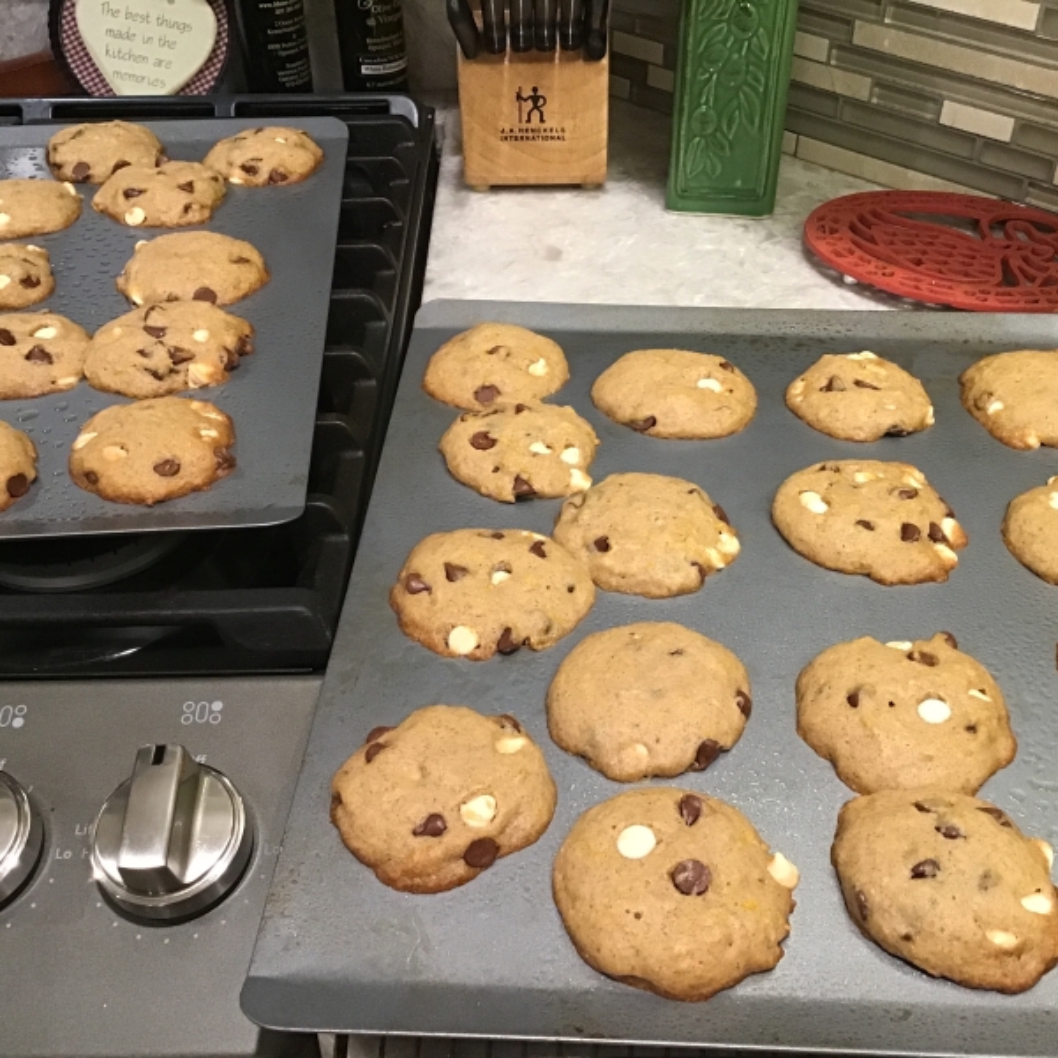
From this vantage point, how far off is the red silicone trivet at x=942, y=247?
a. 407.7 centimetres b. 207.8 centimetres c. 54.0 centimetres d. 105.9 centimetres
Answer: d
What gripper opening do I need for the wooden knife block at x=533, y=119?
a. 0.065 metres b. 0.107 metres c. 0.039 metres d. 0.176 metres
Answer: b
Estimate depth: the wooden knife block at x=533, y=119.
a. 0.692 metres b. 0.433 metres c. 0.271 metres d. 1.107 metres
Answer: d
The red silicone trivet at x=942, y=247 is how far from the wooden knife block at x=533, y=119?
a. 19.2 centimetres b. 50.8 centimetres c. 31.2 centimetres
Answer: c
